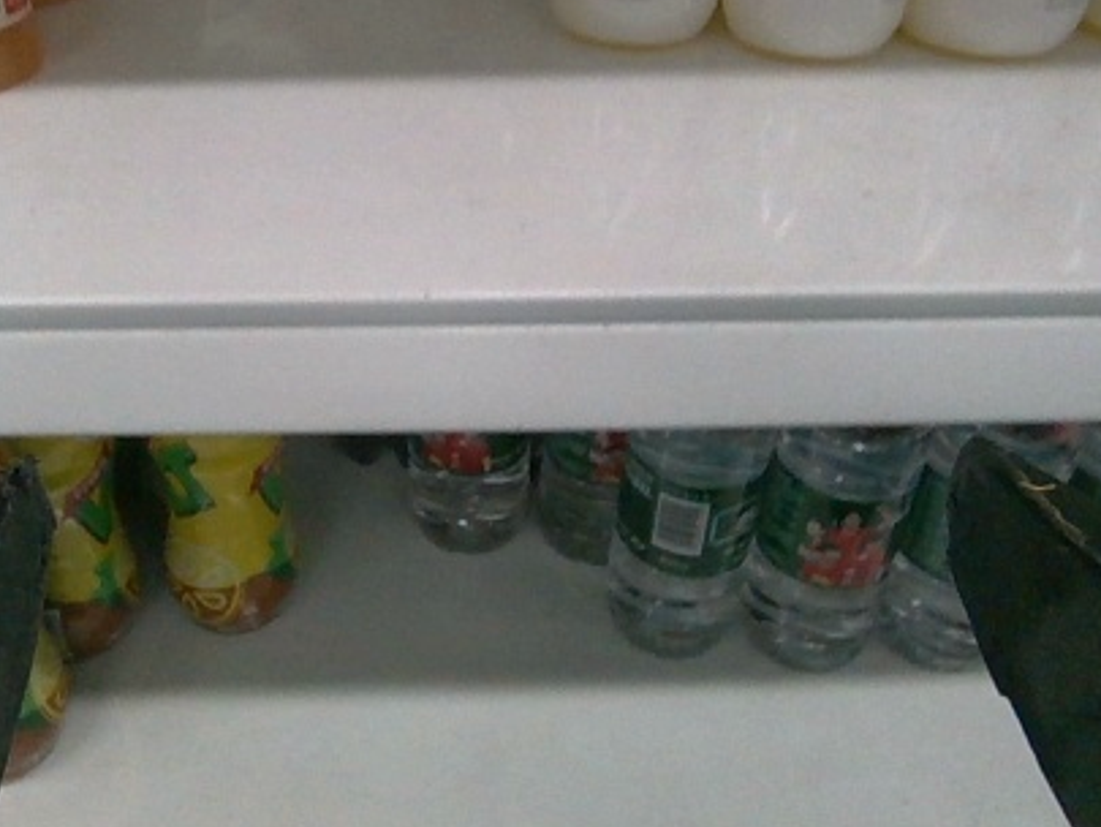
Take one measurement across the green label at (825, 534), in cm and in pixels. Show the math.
Real size ≈ 5.6 cm
Opposite edges: (762, 511), (887, 557)
Size in the image = sqrt((887 - 762)^2 + (557 - 511)^2) = 133 px
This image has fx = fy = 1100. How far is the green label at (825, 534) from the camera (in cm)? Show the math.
Depth = focal length * real size / size in the image = 1100 * 5.6 / 133 = 46.3 cm
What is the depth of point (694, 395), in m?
0.28
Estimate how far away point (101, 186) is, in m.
0.33
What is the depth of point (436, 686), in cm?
52.7
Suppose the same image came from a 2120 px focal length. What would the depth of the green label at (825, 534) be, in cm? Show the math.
Depth = focal length * real size / size in the image = 2120 * 5.6 / 133 = 89.3 cm
